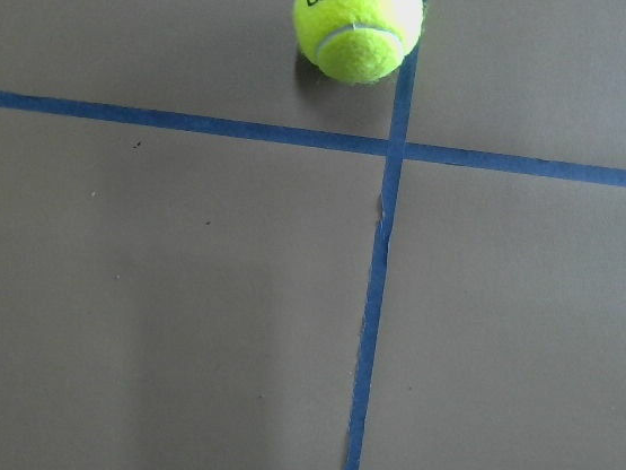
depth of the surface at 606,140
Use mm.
Approx. 313 millimeters.
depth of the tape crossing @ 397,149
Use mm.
Approx. 320 millimeters.
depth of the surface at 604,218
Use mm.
Approx. 316 millimeters.
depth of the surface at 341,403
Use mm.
Approx. 331 millimeters.
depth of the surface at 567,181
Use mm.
Approx. 316 millimeters.
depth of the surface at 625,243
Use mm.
Approx. 317 millimeters.
